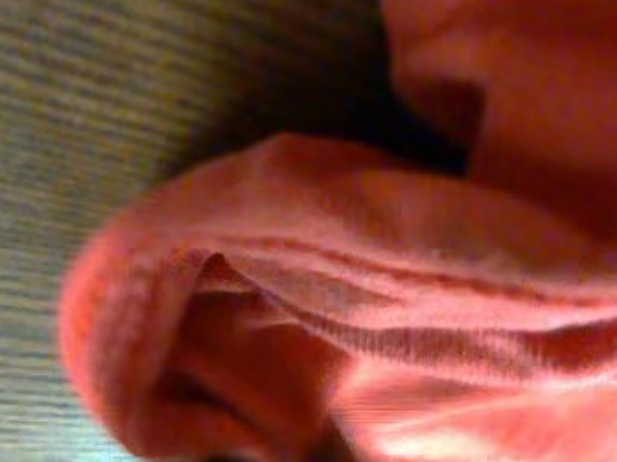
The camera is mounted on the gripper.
distance from camera to the spot at (350, 299) in centimetres? Just the number.
Answer: 8.0
Please report the distance between the lens and the spot at (402, 311). I need it in centimetres. Just the number.
Answer: 8.1
How far back from the lens is the spot at (162, 138) in centimetres? Just the number.
Answer: 7.3
What's the z-distance of the spot at (374, 153) from the camera in centimetres? Just the number.
Answer: 7.9
Give me the range from the camera to the spot at (170, 446). I need it in centimetres. Just the number.
Answer: 8.5
